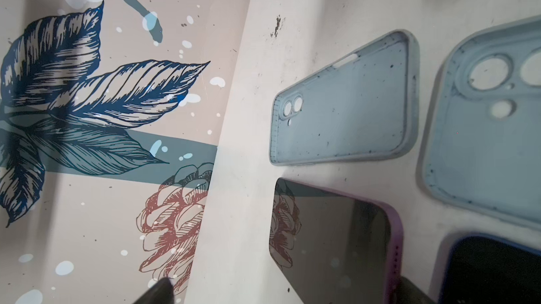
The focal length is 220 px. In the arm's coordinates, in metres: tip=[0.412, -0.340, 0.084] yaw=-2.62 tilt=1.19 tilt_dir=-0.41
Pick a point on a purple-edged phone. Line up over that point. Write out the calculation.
Purple-edged phone: pixel (337, 257)
Going straight down, the gripper lands at: (368, 277)
Offset right in the image ≈ -0.025 m
Offset up in the image ≈ 0.009 m
Image right, in the arm's axes = (cos(yaw), sin(yaw)) = (cos(-2.62), sin(-2.62)) = (-0.867, -0.498)
Image up, in the arm's axes = (-sin(yaw), cos(yaw)) = (0.498, -0.867)
Move = offset right × image right + offset up × image up = -0.025 × (-0.867, -0.498) + 0.009 × (0.498, -0.867) = (0.026, 0.005) m
New position = tip + move = (0.412, -0.340) + (0.026, 0.005) = (0.438, -0.335) m
Length of the move = √(0.026² + 0.005²) = 0.026 m
Lined up already (within 0.02 m)? 0.026 ≥ 0.02, so no
